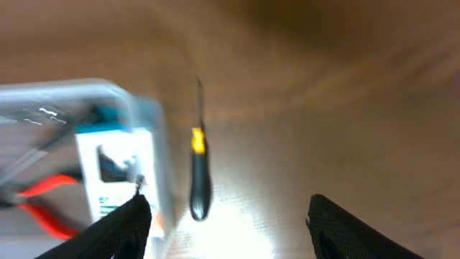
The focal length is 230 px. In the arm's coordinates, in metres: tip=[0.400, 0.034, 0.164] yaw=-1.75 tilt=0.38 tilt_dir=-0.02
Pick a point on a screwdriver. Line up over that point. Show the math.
Screwdriver: pixel (200, 191)
Spot straight below the gripper: (238, 152)
Error right in the image ≈ -0.040 m
Error up in the image ≈ -0.042 m
Image right, in the arm's axes = (cos(yaw), sin(yaw)) = (cos(-1.75), sin(-1.75)) = (-0.178, -0.984)
Image up, in the arm's axes = (-sin(yaw), cos(yaw)) = (0.984, -0.178)
Move = error right × image right + error up × image up = -0.040 × (-0.178, -0.984) + (-0.042) × (0.984, -0.178) = (-0.034, 0.047) m
Target = tip + move = (0.400, 0.034) + (-0.034, 0.047) = (0.366, 0.081) m
Length of the move = √((-0.034)² + 0.047²) = 0.058 m
Lined up already (within 0.02 m)? 0.058 ≥ 0.02, so no
